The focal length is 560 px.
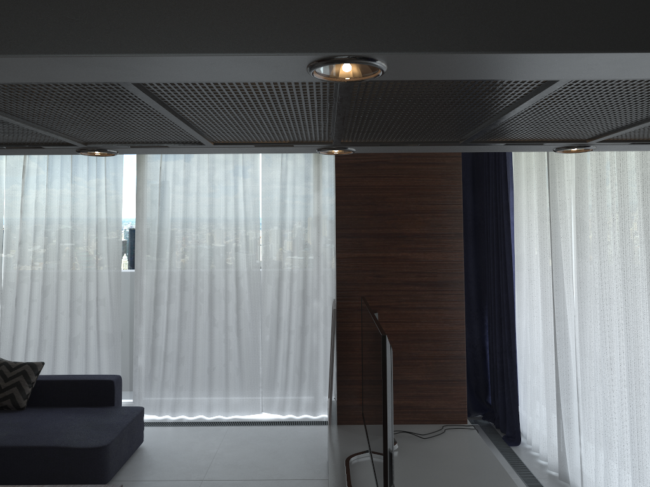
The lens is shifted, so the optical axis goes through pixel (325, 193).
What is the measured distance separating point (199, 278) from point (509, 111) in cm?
488

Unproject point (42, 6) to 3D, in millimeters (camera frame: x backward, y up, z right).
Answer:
(-346, 115, -174)

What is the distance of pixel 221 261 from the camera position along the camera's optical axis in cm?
519

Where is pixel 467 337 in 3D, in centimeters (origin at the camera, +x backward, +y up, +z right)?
(-514, -132, 131)

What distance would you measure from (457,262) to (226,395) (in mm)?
2714

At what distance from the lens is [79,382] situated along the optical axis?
449 cm

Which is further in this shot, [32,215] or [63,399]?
[32,215]

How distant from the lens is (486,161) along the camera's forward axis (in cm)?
498

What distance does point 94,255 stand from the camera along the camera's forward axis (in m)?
5.23

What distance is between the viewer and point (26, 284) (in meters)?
5.21

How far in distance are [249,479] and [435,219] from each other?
2178 millimetres

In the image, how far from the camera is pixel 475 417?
5.02 m

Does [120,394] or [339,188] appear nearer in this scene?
[339,188]

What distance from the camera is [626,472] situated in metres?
2.94

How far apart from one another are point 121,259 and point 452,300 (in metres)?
3.19

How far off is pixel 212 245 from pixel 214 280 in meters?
0.32

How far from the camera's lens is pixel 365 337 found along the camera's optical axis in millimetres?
3059

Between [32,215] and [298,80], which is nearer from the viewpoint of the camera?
[298,80]

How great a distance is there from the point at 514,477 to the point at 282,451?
1.68 metres

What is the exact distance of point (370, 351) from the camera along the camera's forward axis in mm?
2713

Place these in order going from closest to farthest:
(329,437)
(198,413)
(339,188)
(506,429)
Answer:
1. (329,437)
2. (339,188)
3. (506,429)
4. (198,413)

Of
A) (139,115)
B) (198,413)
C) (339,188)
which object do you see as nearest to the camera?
(139,115)

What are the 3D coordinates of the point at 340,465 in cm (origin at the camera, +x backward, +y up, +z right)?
(-282, -137, 8)
